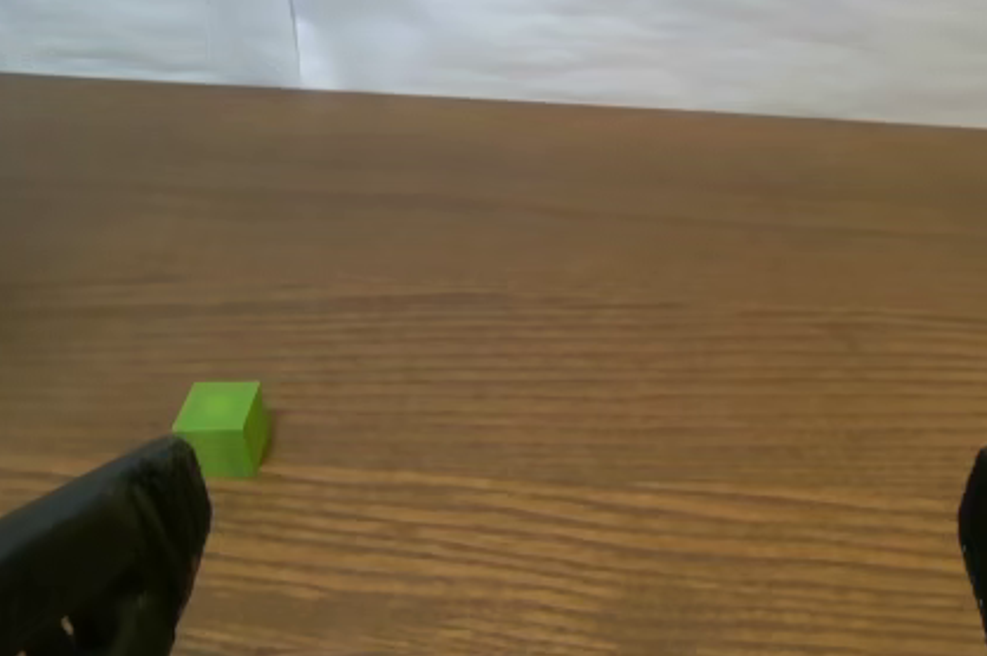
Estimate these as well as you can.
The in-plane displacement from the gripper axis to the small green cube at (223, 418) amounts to 13.9 cm left and 12.2 cm down.
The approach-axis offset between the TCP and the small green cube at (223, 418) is 15.1 cm.
